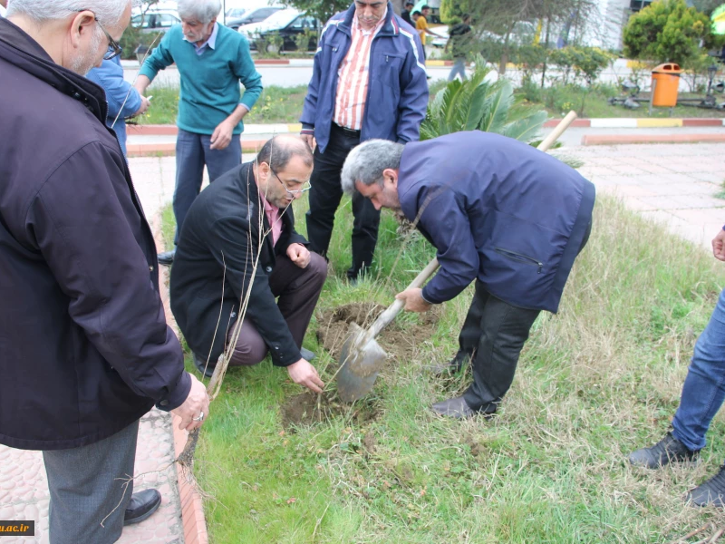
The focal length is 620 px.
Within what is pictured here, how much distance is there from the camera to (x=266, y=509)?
2503 millimetres

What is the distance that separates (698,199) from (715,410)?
5.29 m

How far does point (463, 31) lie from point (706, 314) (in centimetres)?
978

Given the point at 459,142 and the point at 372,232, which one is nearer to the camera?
the point at 459,142

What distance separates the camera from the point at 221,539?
2331 mm

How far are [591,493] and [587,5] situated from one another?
11.3m

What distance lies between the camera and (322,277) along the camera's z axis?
3.39m

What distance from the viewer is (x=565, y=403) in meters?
3.15

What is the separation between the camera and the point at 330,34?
4.18 m

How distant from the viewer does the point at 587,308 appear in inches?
159

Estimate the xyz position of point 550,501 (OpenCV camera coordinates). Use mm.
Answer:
(774, 946, 2552)

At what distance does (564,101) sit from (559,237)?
10629 millimetres

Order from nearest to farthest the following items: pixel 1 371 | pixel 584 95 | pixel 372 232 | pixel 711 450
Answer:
pixel 1 371
pixel 711 450
pixel 372 232
pixel 584 95

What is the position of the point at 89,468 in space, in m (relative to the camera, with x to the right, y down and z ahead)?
(-0.78, 0.56, 1.74)

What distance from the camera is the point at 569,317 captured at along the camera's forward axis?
3924mm

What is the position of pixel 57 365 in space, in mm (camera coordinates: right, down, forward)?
(-763, 235, 1535)

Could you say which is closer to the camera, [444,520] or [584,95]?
[444,520]

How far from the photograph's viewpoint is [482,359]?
3.00m

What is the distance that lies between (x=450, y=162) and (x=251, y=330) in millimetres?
1264

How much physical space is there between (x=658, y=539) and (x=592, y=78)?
12.4 meters

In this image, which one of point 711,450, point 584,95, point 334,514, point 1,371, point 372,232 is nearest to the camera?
point 1,371

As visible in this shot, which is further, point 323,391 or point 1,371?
point 323,391

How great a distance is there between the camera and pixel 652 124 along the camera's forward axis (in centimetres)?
1164
